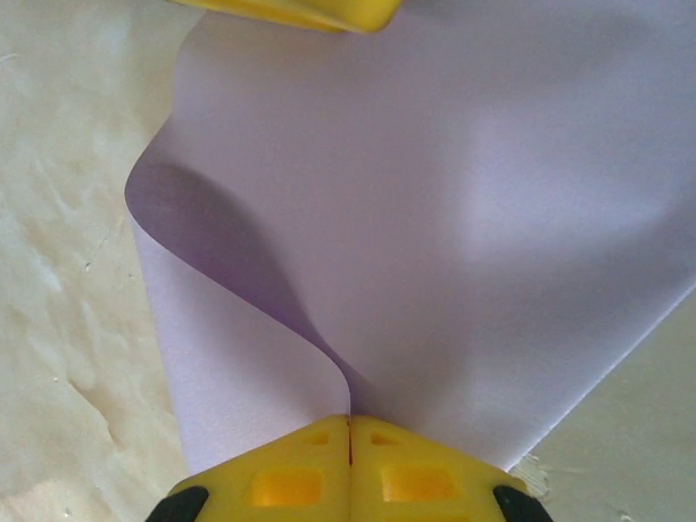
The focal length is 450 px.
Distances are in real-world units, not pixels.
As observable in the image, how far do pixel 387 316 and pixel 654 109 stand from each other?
0.053 meters

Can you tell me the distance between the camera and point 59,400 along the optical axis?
13.7cm

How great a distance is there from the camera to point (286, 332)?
9.5 cm

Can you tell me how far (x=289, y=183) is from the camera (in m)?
0.090

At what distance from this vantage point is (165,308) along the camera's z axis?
110 millimetres

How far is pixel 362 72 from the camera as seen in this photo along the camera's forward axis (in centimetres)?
8.1

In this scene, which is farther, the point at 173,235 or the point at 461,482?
the point at 173,235

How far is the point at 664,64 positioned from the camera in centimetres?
6.3

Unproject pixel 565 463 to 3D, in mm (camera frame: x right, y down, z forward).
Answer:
(38, 35, 76)

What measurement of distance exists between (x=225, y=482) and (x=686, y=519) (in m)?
0.072

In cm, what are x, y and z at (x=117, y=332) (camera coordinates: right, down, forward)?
(-6.3, 2.0, 12.1)

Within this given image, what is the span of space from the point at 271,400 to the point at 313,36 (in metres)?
0.075

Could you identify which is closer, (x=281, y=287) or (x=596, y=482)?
(x=596, y=482)

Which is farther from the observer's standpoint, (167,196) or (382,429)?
(167,196)

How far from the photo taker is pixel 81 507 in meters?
0.139

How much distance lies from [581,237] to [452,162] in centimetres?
2.4

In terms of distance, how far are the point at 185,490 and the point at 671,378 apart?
0.075 meters

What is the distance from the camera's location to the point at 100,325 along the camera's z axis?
0.124m

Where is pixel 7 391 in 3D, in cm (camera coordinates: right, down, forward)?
(-11.5, 4.4, 14.8)

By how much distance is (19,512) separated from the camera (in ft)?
0.510

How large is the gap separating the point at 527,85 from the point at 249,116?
0.053 meters
